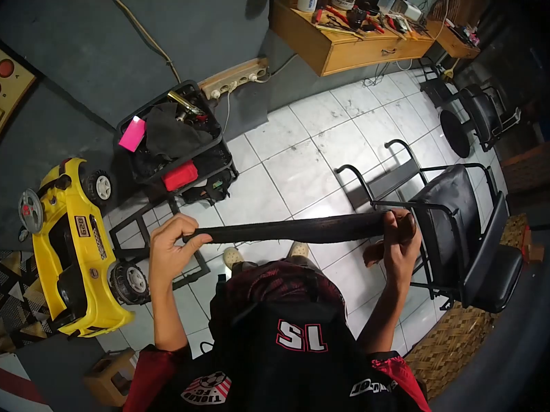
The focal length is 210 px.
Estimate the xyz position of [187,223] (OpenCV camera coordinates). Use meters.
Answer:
(-0.121, 0.024, 0.273)

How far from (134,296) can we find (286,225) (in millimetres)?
561

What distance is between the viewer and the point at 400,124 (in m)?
1.429

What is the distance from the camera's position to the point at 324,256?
1.226 meters

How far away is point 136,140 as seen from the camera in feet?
2.025

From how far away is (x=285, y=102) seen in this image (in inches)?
51.91

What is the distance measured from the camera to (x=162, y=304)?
274 mm

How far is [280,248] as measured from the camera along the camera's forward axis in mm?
1237

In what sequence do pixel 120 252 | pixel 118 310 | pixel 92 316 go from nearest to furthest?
pixel 92 316 < pixel 118 310 < pixel 120 252

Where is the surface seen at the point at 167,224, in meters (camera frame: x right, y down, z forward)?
(-0.148, 0.025, 0.265)

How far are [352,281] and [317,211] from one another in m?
0.495

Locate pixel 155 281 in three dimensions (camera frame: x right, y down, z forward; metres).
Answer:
(-0.178, 0.115, 0.267)

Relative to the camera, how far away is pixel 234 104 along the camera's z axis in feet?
3.205

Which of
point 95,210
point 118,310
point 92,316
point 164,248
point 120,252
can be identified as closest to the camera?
point 164,248

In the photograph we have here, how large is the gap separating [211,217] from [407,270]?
1210mm

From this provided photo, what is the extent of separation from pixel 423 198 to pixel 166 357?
39.97 inches

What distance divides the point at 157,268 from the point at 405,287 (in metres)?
0.383

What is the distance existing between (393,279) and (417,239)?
0.071 m

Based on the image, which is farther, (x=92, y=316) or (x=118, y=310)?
(x=118, y=310)

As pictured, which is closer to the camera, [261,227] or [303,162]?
[261,227]

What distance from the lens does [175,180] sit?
2.926 feet

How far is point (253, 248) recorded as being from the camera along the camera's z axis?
1261 millimetres

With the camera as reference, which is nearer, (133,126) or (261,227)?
(261,227)
